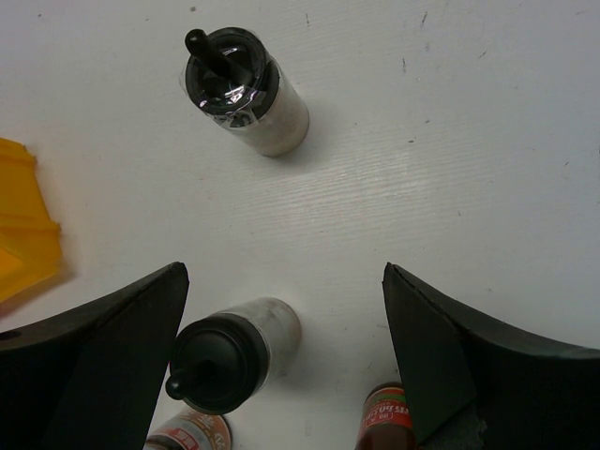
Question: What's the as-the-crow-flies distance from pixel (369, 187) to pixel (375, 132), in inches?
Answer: About 1.9 inches.

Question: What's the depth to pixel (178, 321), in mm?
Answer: It's roughly 140 millimetres from the lens.

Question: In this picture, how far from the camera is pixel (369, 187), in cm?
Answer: Pixel (369, 187) sits about 32.4 centimetres away.

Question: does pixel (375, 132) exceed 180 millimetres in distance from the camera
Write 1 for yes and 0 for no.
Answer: 1

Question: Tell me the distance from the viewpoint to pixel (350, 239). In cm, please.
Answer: Pixel (350, 239) sits about 32.6 centimetres away.

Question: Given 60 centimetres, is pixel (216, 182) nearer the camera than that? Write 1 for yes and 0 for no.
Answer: 1

